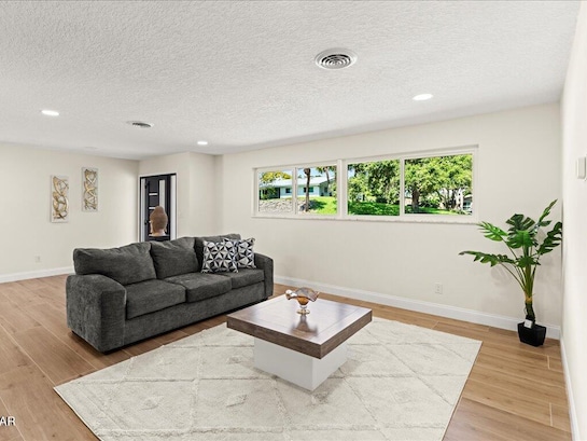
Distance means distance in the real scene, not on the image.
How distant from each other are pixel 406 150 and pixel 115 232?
606cm

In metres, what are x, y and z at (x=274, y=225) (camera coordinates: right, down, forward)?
(-0.35, 0.09, 5.67)

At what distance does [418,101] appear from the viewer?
130 inches

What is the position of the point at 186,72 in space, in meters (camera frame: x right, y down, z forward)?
(-0.85, -1.17, 2.55)

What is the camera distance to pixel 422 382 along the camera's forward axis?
2.51 meters

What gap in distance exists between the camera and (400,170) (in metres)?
4.42

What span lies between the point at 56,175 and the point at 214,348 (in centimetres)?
523

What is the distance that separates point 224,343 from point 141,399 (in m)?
1.00

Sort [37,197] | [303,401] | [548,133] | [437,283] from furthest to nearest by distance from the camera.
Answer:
[37,197] → [437,283] → [548,133] → [303,401]

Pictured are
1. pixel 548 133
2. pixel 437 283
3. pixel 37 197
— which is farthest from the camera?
pixel 37 197

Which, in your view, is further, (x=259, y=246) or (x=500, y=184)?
(x=259, y=246)

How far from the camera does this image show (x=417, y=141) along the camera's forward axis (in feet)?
13.7

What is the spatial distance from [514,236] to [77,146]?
21.1 ft

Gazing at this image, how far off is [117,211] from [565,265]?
737cm

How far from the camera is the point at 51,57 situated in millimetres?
2229

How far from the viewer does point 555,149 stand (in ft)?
11.1

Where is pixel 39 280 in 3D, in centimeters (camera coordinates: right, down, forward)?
(-441, 105, 544)

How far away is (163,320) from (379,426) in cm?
217

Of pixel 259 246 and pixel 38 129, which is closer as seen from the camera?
pixel 38 129

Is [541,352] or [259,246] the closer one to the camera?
[541,352]

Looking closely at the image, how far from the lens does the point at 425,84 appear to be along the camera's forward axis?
287 cm

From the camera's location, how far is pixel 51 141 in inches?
201

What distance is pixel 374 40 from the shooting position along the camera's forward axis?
2106 mm
